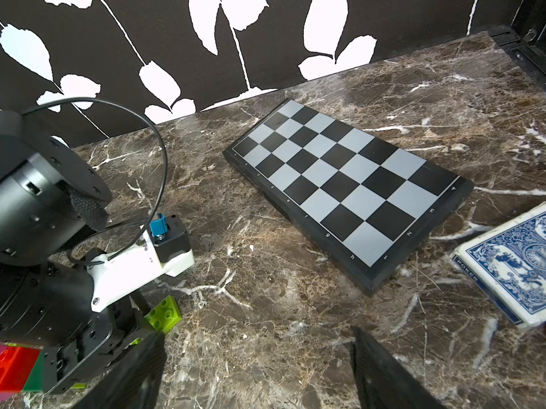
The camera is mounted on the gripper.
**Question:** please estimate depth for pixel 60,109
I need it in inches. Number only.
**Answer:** 22

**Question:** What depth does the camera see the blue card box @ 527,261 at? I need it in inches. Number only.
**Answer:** 8

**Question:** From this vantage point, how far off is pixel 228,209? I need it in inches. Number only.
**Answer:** 13

